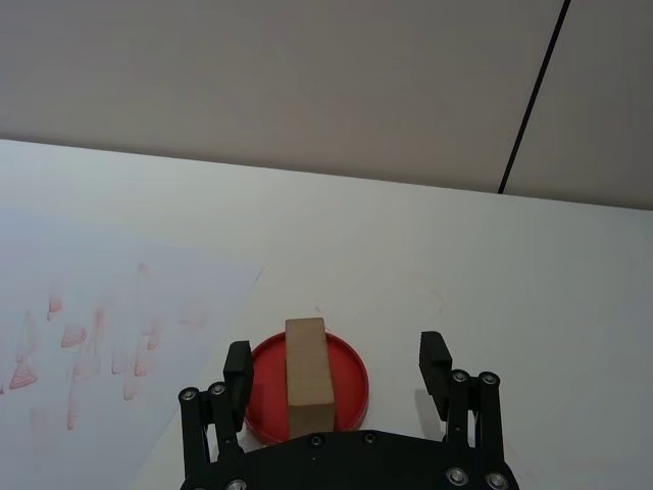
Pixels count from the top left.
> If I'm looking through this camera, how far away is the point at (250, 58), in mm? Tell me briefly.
Looks like 344 mm.
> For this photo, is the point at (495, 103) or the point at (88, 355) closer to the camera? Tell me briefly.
The point at (88, 355) is closer.
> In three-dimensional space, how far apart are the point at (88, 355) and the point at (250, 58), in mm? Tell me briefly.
That's roughly 263 mm.
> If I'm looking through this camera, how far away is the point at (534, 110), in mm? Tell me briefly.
It's 340 mm away.
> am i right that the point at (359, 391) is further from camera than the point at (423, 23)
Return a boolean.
False
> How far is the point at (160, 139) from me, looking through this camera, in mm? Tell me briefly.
Somewhere near 393 mm.
